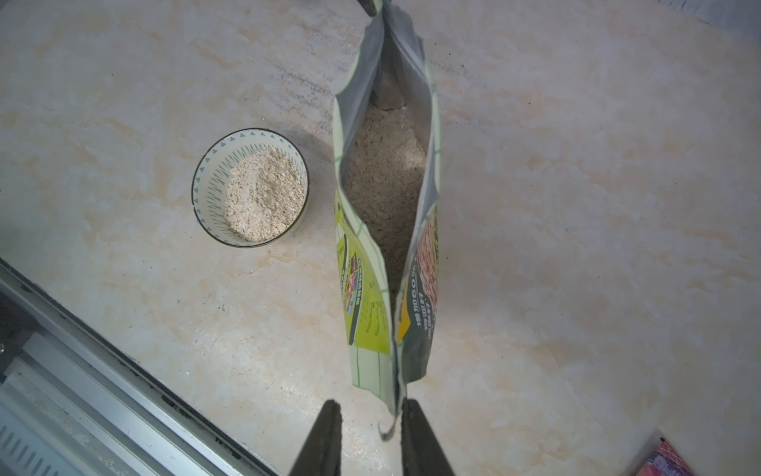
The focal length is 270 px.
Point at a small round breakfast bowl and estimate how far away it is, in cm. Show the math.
Position in the image: (239, 144)
Opposite edges: (250, 128), (250, 247)
Apparent size = 247 - 128 = 119 px
True size: about 11.4 cm
Distance from the camera = focal length * true size / apparent size = 270 * 11.4 / 119 = 25.9 cm
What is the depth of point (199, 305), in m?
0.30
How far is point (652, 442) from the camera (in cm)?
25.9
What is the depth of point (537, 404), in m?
0.27
